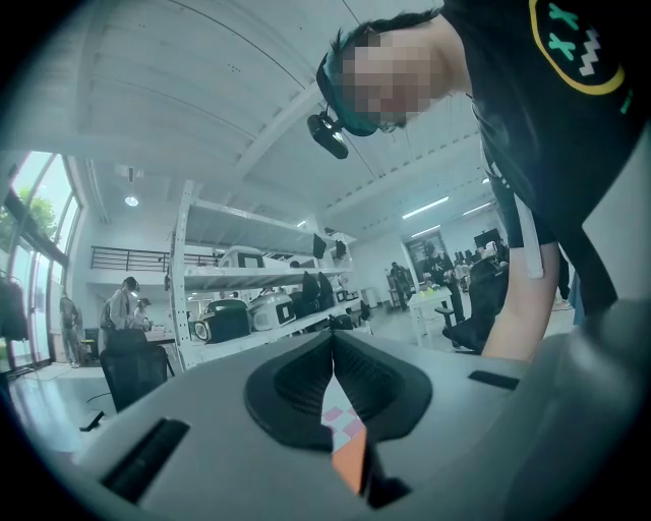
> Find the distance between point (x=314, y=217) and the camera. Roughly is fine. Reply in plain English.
Roughly 2.7 meters from the viewpoint.
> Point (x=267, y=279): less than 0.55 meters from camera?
No
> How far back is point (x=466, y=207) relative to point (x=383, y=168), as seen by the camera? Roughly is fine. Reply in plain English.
By about 1.8 meters.
